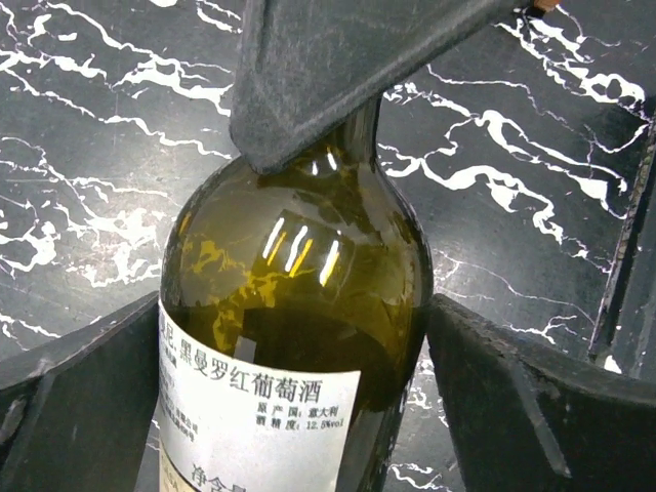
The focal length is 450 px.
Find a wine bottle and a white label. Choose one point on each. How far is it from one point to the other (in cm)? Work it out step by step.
Wine bottle: at (295, 294), depth ~ 9.4 cm
White label: at (253, 425), depth ~ 10.0 cm
Offset in the image plane ~ 3.2 cm
Depth offset = 10.0 - 9.4 = 0.6 cm
Total distance = sqrt(offset in the image plane**2 + depth offset**2) = sqrt(3.2**2 + 0.6**2) = 3.3 cm
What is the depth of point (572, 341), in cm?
26.1
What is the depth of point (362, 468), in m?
0.114
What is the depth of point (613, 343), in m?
0.263
